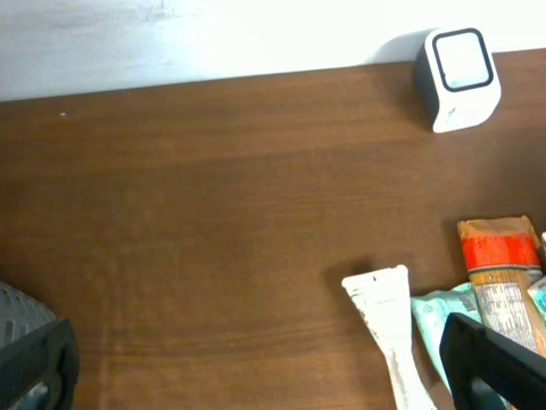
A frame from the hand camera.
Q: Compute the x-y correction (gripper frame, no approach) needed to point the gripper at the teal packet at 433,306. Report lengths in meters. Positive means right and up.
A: [0.200, -0.222]
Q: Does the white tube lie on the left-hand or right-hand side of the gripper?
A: right
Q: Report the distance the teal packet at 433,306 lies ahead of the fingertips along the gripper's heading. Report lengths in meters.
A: 0.263
